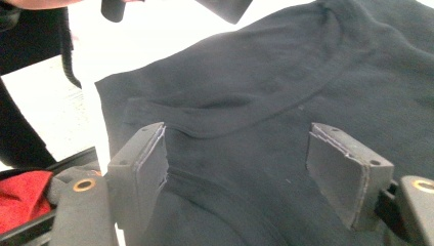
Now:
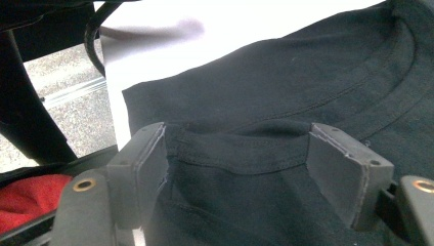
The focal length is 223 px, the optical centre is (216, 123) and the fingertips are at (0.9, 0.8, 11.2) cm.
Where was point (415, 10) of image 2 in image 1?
[340, 2]
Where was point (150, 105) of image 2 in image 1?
[121, 91]
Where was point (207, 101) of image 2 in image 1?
[171, 85]
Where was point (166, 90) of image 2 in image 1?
[136, 78]
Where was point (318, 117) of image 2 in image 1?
[263, 89]
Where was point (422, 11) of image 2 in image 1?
[345, 2]
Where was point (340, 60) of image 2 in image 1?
[283, 45]
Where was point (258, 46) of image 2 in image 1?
[216, 38]
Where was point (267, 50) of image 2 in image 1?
[224, 41]
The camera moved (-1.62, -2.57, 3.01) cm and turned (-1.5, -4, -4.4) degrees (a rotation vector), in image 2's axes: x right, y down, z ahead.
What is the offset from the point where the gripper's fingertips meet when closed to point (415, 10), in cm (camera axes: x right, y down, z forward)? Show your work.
Same point in image 1: (340, 2)
Lens distortion: small
Corrected for the turn = (340, 2) rotated by (1.5, 4, 4.4) degrees = (373, 0)
Disparity in x = 373 - 415 = -42 px
Pixels from centre = 373 - 216 = 157 px
Depth = (focal length * move right - pixels from centre * move ahead) / disparity = (223 * (-1.62) - 157 * 3.01) / (-42) = (-361.26 - 472.57) / (-42) = -833.83 / (-42) = 19.9 cm
Right of the camera = (x - centre x) * depth / focal length = (415 - 216) * 19.9 / 223 = 17.8 cm
Down from the camera = (y - centre y) * depth / focal length = (10 - 123) * 19.9 / 223 = -10.1 cm
Offset = (right, down, depth) - fingertips = (17.8, -10.1, 19.9) - (0.9, 0.8, 11.2) = (16.9, -10.9, 8.7) cm
Would the fingertips close on that exact spot? no
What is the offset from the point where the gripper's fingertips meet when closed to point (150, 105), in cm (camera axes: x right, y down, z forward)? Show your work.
Same point in image 1: (121, 91)
Lens distortion: small
Corrected for the turn = (121, 91) rotated by (1.5, 4, 4.4) degrees = (141, 79)
Disparity in y = 79 - 105 = -26 px
Pixels from centre = 79 - 123 = -44 px
Depth = (focal length * move down - pixels from centre * move ahead) / disparity = (223 * (-2.57) - (-44) * 3.01) / (-26) = (-573.11 - (-132.44)) / (-26) = -440.67 / (-26) = 16.9 cm
Right of the camera = (x - centre x) * depth / focal length = (150 - 216) * 16.9 / 223 = -5.0 cm
Down from the camera = (y - centre y) * depth / focal length = (105 - 123) * 16.9 / 223 = -1.4 cm
Offset = (right, down, depth) - fingertips = (-5.0, -1.4, 16.9) - (0.9, 0.8, 11.2) = (-5.9, -2.2, 5.7) cm
Would the fingertips close on that exact spot? no
